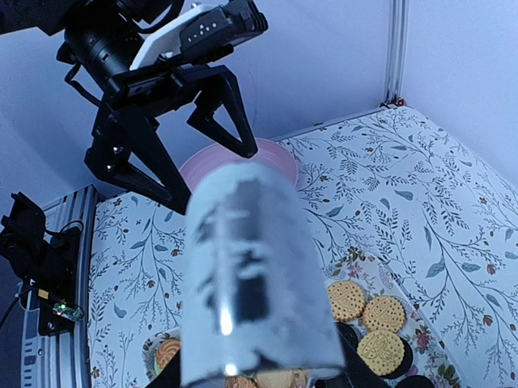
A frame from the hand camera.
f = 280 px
To hold on to the brown cookie seen at x=384, y=313 for as long as possible while panning, which way should the camera go, right or left?
Answer: right
Starting at the middle of the photo, does the path to the brown cookie seen at x=384, y=313 head away from or towards the left border?
Answer: away from
